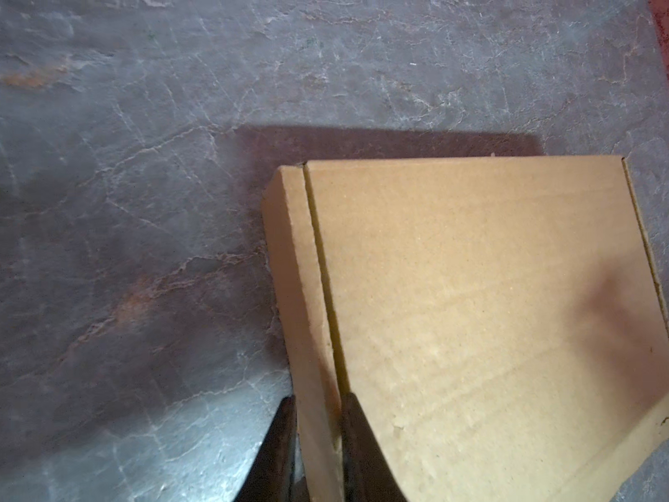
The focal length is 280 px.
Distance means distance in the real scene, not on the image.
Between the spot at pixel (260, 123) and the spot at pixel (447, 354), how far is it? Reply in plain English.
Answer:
The direct distance between the spot at pixel (447, 354) and the spot at pixel (260, 123) works out to 14.6 cm.
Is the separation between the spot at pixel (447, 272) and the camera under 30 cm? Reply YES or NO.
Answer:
YES
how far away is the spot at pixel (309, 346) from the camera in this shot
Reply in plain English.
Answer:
Relative to the camera, the spot at pixel (309, 346) sits at a depth of 10.6 cm.
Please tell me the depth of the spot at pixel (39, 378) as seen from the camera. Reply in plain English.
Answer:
The camera is separated from the spot at pixel (39, 378) by 10.3 cm.
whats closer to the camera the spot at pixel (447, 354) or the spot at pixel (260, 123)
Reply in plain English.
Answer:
In the depth comparison of the spot at pixel (447, 354) and the spot at pixel (260, 123), the closer one is the spot at pixel (447, 354).
